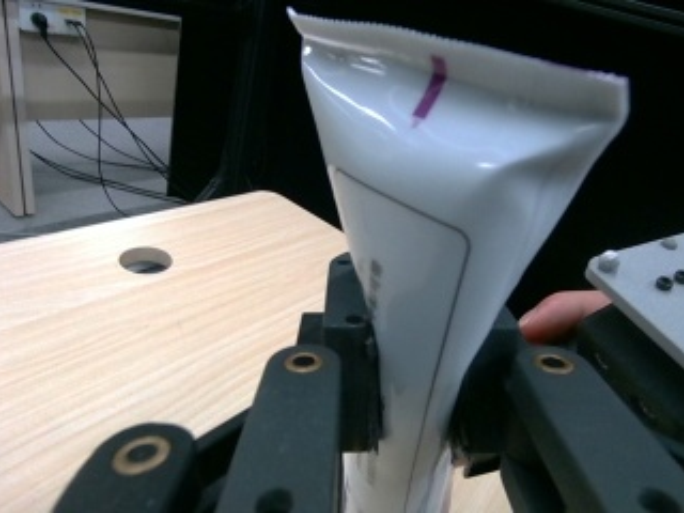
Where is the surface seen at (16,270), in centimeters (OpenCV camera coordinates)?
(-28.5, 1.2, 41.7)

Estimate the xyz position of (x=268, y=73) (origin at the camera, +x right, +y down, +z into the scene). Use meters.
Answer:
(-0.210, -0.524, 1.339)

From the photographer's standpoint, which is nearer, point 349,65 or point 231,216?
point 349,65

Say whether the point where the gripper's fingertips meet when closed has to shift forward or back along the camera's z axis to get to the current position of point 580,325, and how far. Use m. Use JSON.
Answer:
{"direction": "forward", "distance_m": 0.055}

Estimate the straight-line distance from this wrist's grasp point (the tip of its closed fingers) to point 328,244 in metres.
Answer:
0.475

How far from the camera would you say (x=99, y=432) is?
0.304 m

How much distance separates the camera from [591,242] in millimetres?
889

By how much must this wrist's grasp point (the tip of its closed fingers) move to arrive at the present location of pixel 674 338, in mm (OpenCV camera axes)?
(79, 16, 13)

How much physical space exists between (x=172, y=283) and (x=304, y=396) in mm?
418

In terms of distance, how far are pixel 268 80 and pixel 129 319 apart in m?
1.106

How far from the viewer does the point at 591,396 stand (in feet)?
0.204

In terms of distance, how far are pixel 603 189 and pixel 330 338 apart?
3.054ft

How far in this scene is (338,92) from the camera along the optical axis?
63mm

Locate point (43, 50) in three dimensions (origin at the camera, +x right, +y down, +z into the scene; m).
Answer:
(-0.837, -0.581, 1.336)

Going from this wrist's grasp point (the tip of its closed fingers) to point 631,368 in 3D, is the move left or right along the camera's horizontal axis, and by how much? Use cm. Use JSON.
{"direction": "right", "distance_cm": 8.0}

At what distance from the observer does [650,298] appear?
13.6cm

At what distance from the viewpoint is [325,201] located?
4.428 feet

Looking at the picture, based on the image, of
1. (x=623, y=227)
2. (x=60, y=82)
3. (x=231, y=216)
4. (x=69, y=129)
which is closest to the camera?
(x=231, y=216)

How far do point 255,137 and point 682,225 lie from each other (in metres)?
1.119

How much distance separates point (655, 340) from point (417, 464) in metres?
0.093

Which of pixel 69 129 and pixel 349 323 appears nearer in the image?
pixel 349 323

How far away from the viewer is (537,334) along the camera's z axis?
178mm

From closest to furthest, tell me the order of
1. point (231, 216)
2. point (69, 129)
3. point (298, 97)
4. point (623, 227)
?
point (231, 216) < point (623, 227) < point (298, 97) < point (69, 129)

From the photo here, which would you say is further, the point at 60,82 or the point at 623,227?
the point at 60,82

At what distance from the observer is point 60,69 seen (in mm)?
1393

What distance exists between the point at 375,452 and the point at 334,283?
0.106ft

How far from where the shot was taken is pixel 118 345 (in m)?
0.371
